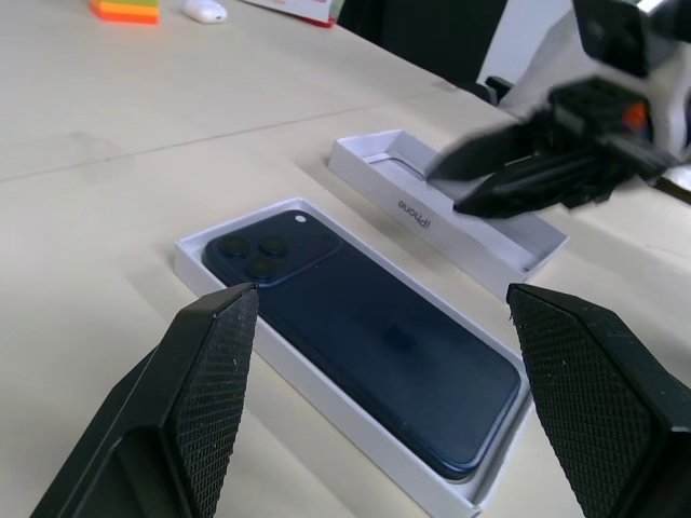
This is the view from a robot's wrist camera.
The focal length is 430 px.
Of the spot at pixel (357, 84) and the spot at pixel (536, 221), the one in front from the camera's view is the spot at pixel (536, 221).
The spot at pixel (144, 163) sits 25.8 cm from the camera.
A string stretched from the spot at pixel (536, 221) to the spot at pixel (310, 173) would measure 17.7 cm.
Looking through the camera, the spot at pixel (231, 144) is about 30.8 cm away.
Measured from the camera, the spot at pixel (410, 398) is 17.3 cm away.
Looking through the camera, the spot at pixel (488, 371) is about 19.9 cm away.
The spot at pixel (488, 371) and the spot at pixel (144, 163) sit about 23.0 cm from each other.
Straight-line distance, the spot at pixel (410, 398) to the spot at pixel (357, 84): 43.2 cm.
